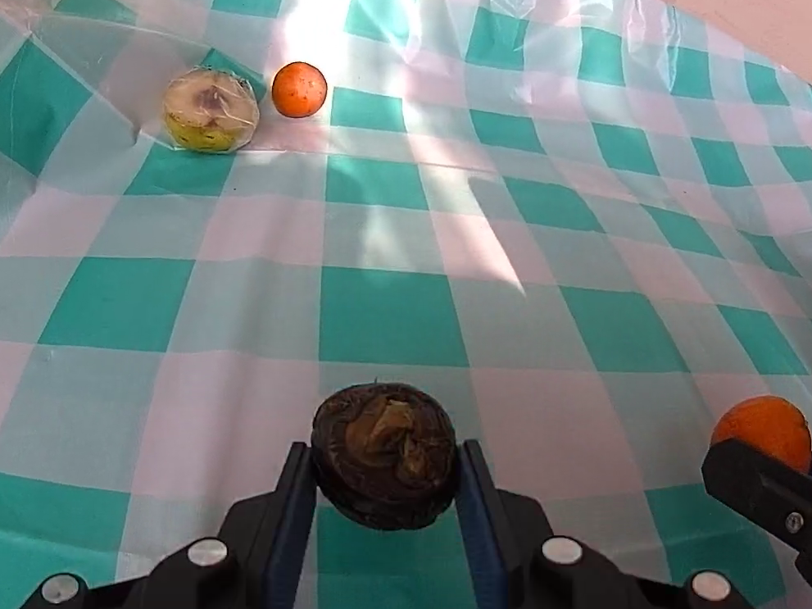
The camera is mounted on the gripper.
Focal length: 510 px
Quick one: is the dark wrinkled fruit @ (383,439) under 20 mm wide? No
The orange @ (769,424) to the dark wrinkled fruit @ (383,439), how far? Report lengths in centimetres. Approximately 11.2 cm.
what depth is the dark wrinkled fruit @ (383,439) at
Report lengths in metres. The camera is 0.109 m from the dark wrinkled fruit @ (383,439).
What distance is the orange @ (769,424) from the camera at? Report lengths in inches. Estimated at 4.5 in.
